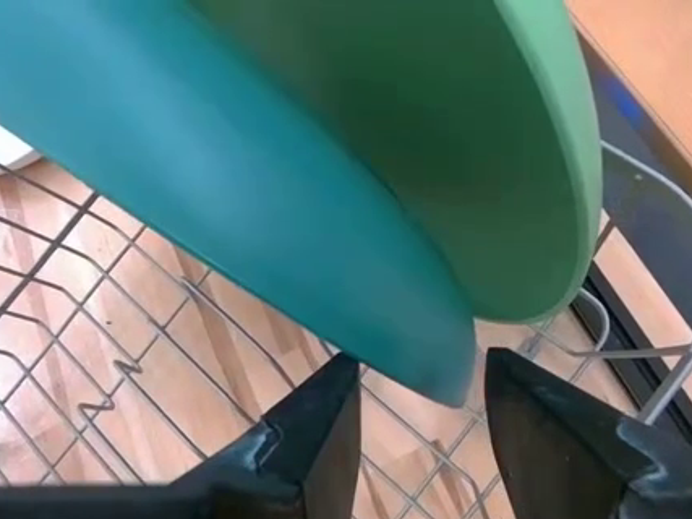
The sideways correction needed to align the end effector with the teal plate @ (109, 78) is 5 cm left.
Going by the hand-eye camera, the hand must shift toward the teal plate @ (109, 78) up.
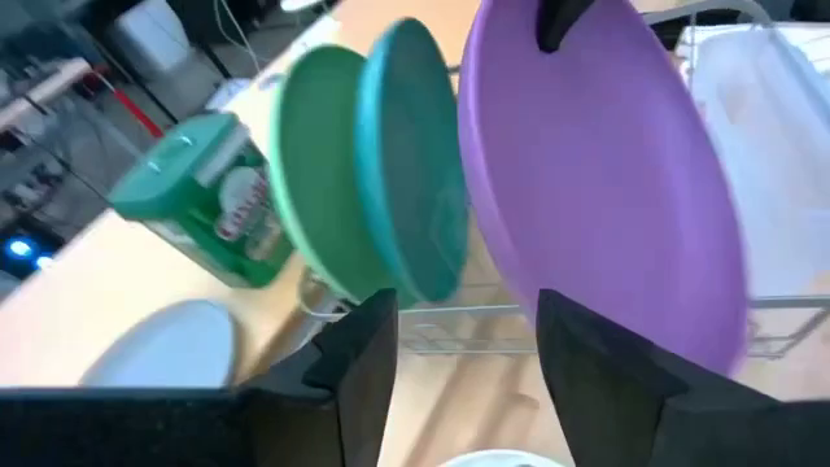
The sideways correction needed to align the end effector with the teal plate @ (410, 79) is 2 cm left.
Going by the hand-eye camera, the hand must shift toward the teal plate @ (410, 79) up.
